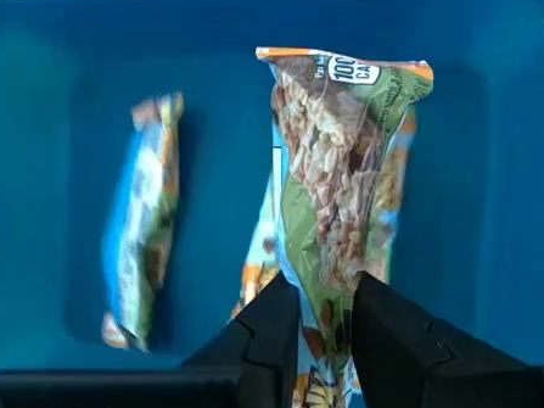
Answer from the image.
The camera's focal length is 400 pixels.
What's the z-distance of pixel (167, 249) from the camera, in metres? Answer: It's roughly 0.220m from the lens.
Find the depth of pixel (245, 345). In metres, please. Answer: Roughly 0.064m.
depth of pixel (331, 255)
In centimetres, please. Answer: That's 9.0cm.
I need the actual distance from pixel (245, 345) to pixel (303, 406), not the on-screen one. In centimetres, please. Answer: It's about 4.4cm.
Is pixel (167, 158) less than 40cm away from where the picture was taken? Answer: yes
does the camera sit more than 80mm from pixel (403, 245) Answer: yes
